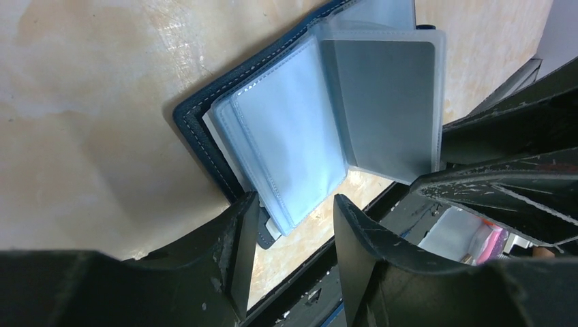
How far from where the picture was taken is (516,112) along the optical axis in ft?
0.47

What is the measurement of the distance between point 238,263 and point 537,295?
0.08 meters

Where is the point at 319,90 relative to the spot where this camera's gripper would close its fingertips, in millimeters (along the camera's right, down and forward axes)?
(13, -57, 2)

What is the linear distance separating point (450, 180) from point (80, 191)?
0.16 meters

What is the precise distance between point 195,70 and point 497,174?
0.461ft

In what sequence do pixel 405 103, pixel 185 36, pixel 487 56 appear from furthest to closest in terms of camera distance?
pixel 487 56, pixel 405 103, pixel 185 36

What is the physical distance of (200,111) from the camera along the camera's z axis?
0.12 metres

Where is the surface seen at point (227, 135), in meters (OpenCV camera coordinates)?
(-0.027, -0.011, 0.122)

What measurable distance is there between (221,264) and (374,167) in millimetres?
126

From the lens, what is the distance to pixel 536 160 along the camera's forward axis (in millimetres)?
129

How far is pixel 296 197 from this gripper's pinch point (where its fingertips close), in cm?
1.7

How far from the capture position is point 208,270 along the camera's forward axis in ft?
0.21

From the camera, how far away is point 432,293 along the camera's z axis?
46 mm

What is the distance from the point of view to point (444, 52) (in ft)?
0.38

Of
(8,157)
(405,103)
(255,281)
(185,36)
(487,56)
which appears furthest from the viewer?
(487,56)

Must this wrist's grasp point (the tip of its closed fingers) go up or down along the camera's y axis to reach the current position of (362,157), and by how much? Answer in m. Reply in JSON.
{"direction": "up", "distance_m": 0.023}

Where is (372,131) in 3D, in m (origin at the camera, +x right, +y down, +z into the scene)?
(0.043, -0.018, 0.162)

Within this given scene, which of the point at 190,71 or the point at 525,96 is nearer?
the point at 190,71

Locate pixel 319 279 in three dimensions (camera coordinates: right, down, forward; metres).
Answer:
(0.021, 0.097, 0.245)

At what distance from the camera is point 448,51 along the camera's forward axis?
0.876ft

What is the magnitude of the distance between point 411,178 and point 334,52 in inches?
3.23

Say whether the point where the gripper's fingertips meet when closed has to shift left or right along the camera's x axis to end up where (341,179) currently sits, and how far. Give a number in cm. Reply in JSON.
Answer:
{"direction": "right", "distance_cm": 3.1}

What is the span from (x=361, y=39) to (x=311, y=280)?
0.616 ft

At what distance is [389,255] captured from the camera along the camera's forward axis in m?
0.07

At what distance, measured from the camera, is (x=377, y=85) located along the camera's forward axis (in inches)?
5.57

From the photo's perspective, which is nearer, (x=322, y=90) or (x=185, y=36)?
(x=185, y=36)

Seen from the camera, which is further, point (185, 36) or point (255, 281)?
point (255, 281)
